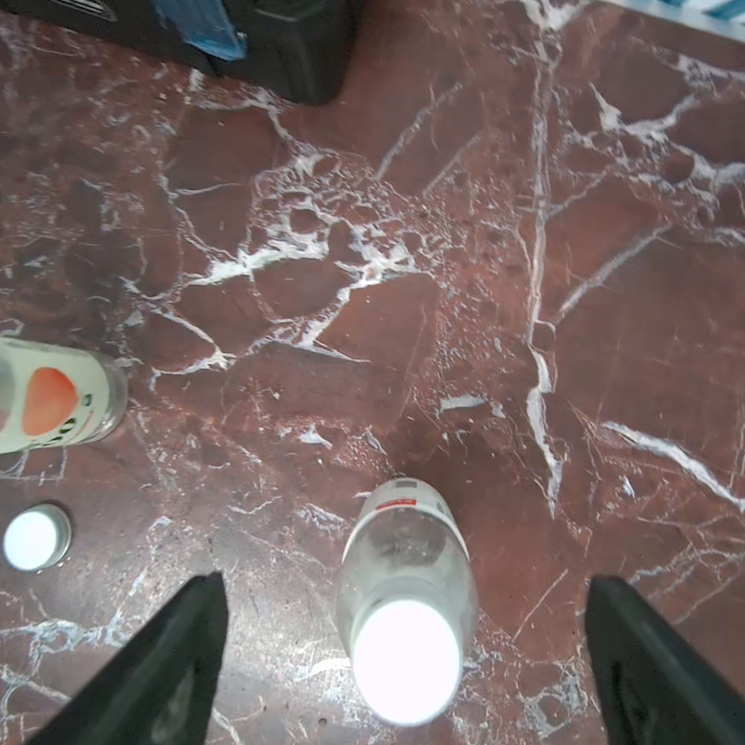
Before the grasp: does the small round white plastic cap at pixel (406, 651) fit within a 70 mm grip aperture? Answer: Yes
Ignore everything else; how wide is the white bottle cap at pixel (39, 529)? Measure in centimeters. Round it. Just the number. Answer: 4
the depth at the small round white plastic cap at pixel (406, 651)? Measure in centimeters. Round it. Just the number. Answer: 17
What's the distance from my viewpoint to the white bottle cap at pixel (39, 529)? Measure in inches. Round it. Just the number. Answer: 13
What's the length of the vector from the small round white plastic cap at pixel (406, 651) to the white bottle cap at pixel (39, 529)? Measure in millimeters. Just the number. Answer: 314
